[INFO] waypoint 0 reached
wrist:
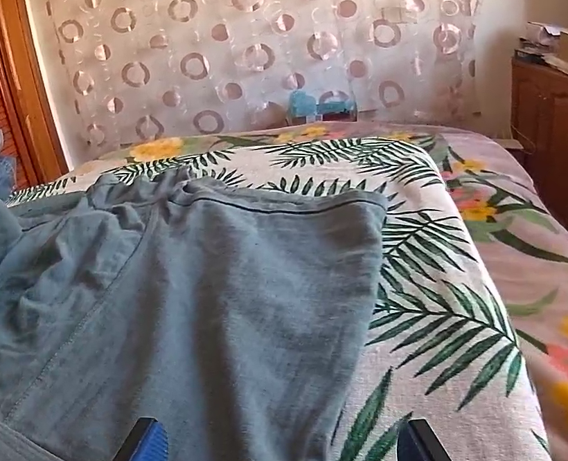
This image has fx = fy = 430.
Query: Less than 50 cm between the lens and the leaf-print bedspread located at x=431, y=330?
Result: yes
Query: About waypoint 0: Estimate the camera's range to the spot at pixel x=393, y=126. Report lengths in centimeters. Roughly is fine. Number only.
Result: 145
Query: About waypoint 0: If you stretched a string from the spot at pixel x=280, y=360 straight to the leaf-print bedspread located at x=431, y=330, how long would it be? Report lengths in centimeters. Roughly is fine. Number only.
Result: 7
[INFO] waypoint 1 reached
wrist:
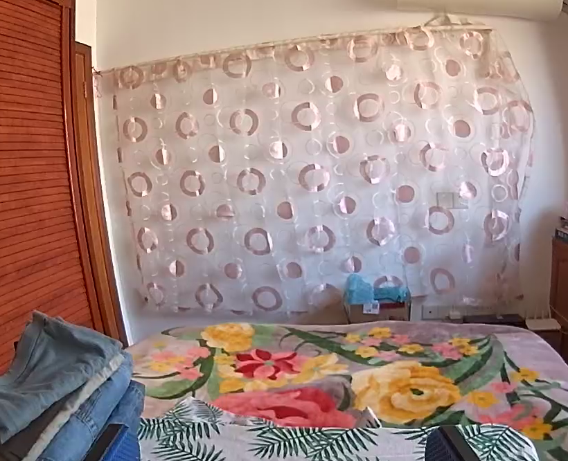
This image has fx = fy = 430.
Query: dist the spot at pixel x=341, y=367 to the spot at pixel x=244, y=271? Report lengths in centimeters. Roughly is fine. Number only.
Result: 114
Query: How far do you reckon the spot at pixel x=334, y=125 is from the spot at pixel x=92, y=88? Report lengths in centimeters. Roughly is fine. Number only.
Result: 137
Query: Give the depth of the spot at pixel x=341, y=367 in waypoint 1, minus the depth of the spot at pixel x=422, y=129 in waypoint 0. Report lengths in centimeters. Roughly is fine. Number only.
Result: -18
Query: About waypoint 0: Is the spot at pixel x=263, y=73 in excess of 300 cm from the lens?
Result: no
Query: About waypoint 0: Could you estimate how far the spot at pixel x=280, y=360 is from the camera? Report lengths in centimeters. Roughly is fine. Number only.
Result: 18
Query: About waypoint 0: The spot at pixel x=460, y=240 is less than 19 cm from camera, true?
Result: no
